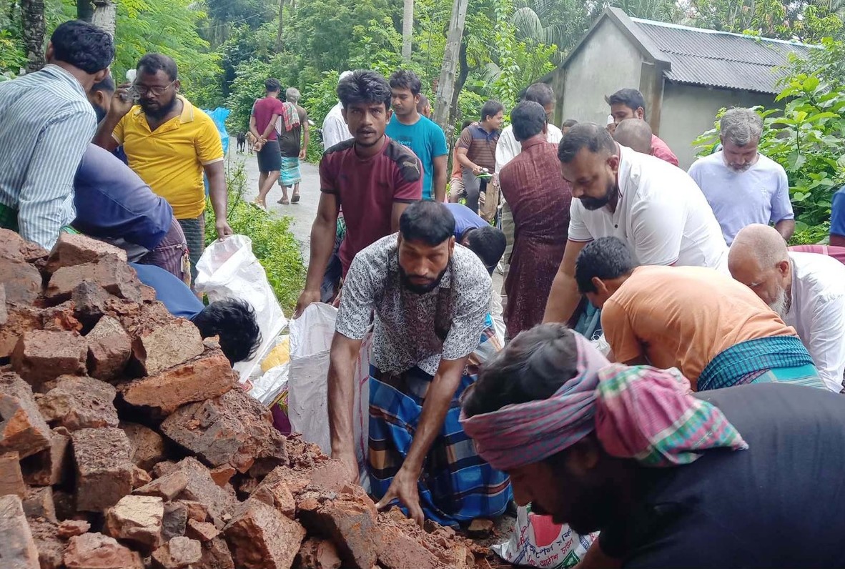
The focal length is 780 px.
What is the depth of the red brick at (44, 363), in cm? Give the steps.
Edges: (10, 359), (86, 359)
True size ≈ 24.6 cm
Size in the image = 86 − 10 = 76 px
Depth = focal length × true size / size in the image = 780 × 24.6 / 76 = 252.5 cm
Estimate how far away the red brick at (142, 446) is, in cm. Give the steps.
Edges: (142, 424), (142, 468)
True size ≈ 14.6 cm
Size in the image = 468 − 424 = 44 px
Depth = focal length × true size / size in the image = 780 × 14.6 / 44 = 258.8 cm
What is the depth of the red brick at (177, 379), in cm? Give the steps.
Edges: (125, 404), (230, 364)
True size ≈ 38.2 cm
Size in the image = √((230 − 125)² + (404 − 364)²) = 112 px
Depth = focal length × true size / size in the image = 780 × 38.2 / 112 = 266.0 cm
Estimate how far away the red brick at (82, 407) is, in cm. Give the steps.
Edges: (36, 396), (116, 396)
True size ≈ 24.8 cm
Size in the image = 116 − 36 = 80 px
Depth = focal length × true size / size in the image = 780 × 24.8 / 80 = 241.8 cm
